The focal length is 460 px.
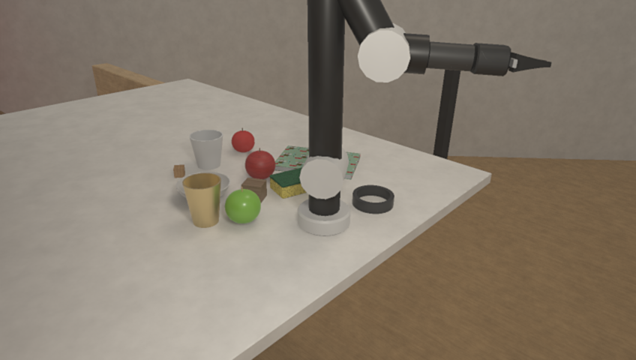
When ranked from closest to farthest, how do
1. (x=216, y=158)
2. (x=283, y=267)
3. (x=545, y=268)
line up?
(x=283, y=267) < (x=216, y=158) < (x=545, y=268)

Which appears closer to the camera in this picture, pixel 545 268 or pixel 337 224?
pixel 337 224

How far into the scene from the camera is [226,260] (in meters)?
0.843

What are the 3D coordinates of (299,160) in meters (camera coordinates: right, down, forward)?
(-0.049, -0.051, 1.221)

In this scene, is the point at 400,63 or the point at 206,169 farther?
the point at 206,169

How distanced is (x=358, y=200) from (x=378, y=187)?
8.3 centimetres

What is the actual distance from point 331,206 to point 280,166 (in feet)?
1.024

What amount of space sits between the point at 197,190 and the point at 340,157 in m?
0.282

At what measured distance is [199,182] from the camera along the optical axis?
0.959 meters

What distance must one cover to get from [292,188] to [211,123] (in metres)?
0.582

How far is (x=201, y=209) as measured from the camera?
916 millimetres

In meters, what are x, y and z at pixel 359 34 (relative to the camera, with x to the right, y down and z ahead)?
(0.069, -0.240, 0.758)

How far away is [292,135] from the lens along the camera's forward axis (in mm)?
1430

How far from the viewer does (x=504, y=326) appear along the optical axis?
6.497 ft

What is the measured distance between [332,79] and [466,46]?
0.227 meters

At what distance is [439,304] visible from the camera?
82.54 inches

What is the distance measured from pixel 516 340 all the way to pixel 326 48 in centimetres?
165.0

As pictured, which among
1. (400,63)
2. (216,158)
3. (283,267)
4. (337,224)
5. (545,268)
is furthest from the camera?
(545,268)

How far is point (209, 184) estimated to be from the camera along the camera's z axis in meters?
0.962

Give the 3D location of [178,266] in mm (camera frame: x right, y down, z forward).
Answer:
(-249, 155, 824)

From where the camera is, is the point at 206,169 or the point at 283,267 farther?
the point at 206,169

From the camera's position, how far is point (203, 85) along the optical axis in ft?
6.366

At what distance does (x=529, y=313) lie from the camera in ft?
6.753
